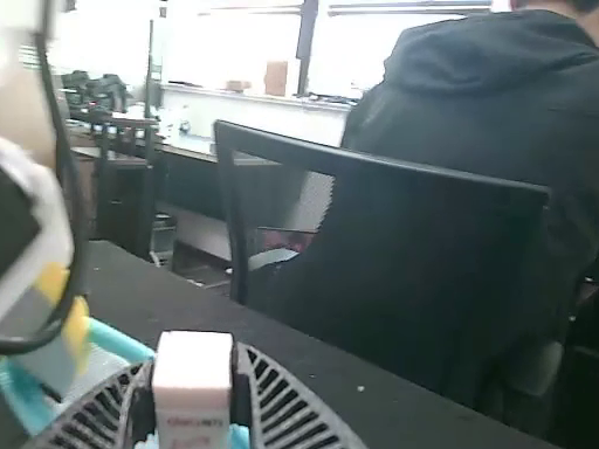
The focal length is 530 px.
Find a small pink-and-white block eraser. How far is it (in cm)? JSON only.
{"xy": [191, 382], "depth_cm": 12.0}
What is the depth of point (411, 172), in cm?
61.6
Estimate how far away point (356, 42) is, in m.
2.429
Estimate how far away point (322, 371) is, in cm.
45.0
